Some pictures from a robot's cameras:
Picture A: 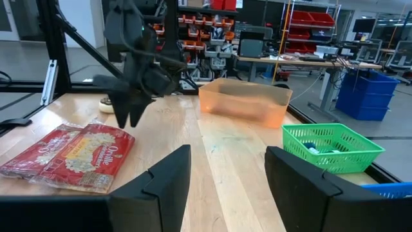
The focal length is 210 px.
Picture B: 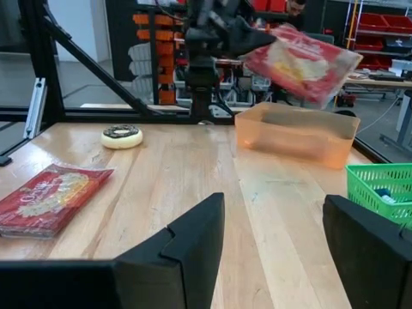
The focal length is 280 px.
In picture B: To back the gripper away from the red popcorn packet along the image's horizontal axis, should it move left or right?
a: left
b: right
a
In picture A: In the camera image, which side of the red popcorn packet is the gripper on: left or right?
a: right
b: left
a
